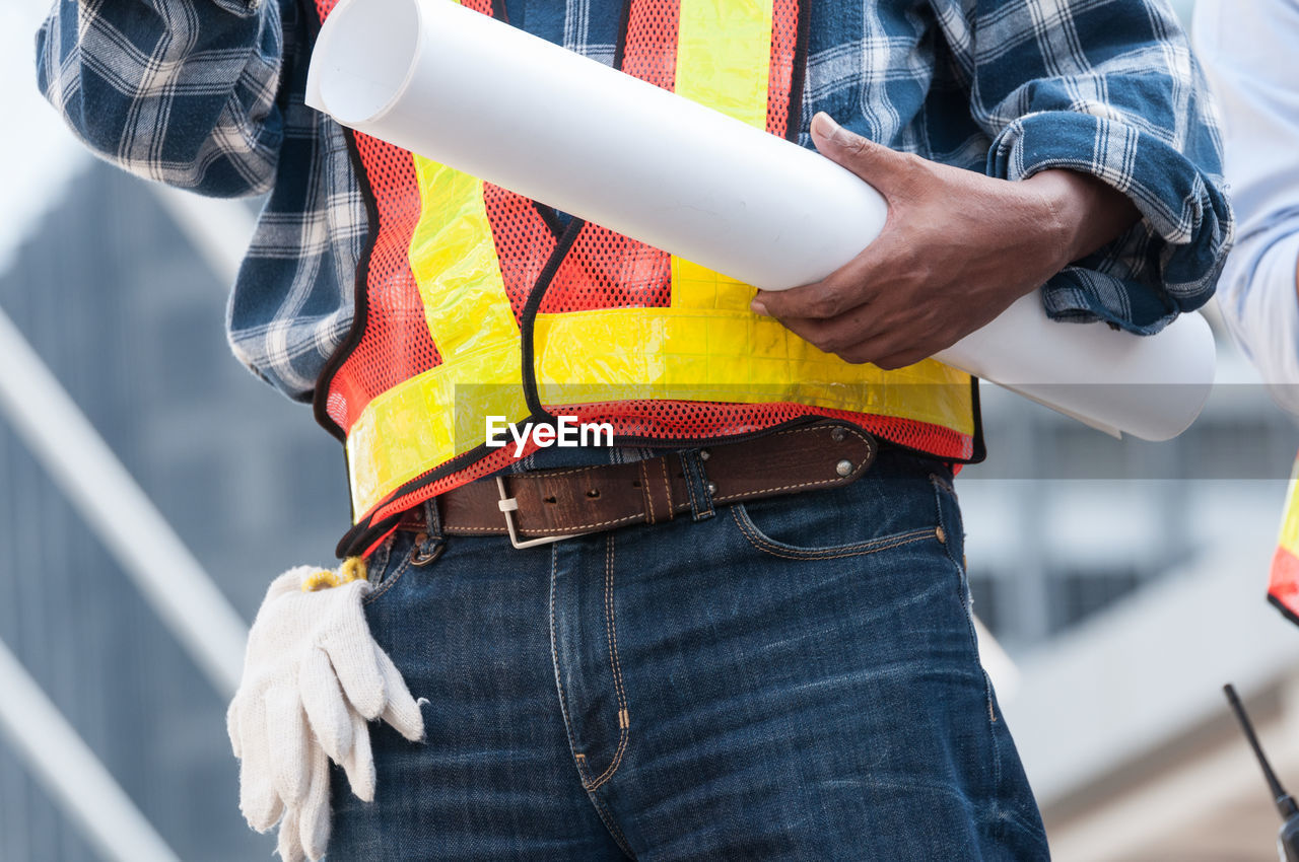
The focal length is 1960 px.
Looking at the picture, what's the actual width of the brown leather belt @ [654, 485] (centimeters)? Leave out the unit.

4

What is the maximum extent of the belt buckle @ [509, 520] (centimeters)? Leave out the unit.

5

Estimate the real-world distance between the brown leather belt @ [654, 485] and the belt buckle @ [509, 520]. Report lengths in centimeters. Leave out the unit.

10

